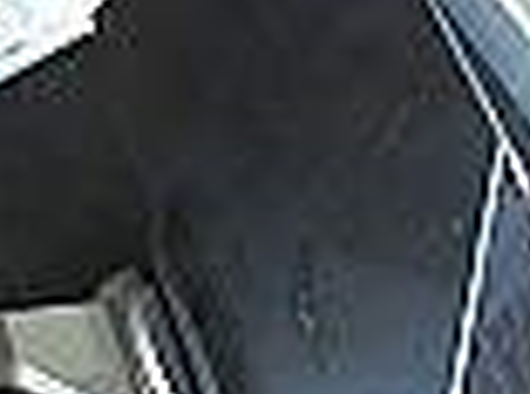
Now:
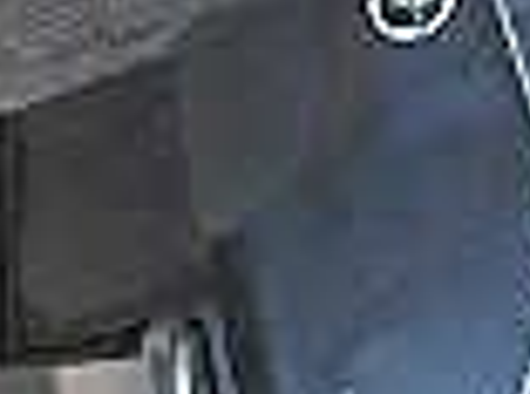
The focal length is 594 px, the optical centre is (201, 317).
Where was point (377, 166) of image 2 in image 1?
[302, 99]
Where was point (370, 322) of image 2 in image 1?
[317, 248]
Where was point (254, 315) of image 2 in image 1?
[205, 264]
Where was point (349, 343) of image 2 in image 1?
[301, 271]
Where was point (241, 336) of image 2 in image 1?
[194, 285]
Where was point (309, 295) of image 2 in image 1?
[256, 233]
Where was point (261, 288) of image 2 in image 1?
[209, 235]
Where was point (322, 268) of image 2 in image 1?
[265, 205]
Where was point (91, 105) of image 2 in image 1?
[24, 93]
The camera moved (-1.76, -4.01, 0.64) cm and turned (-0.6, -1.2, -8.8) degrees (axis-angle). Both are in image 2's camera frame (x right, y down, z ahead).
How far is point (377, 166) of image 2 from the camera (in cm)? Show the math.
Same point in image 1: (302, 99)
Lens distortion: small
Without the rotation = (302, 99) rotated by (0.6, 1.2, 8.8) degrees = (348, 110)
Disparity in y = 110 - 166 = -56 px
Pixels from centre = 110 - 317 = -207 px
Depth = (focal length * move down - pixels from centre * move ahead) / disparity = (594 * (-4.01) - (-207) * 0.64) / (-56) = (-2381.94 - (-132.48)) / (-56) = -2249.46 / (-56) = 40.2 cm
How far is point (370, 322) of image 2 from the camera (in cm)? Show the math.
Same point in image 1: (317, 248)
Lens distortion: small
Without the rotation = (317, 248) rotated by (0.6, 1.2, 8.8) degrees = (340, 261)
Disparity in y = 261 - 322 = -61 px
Pixels from centre = 261 - 317 = -56 px
Depth = (focal length * move down - pixels from centre * move ahead) / disparity = (594 * (-4.01) - (-56) * 0.64) / (-61) = (-2381.94 - (-35.84)) / (-61) = -2346.1 / (-61) = 38.5 cm
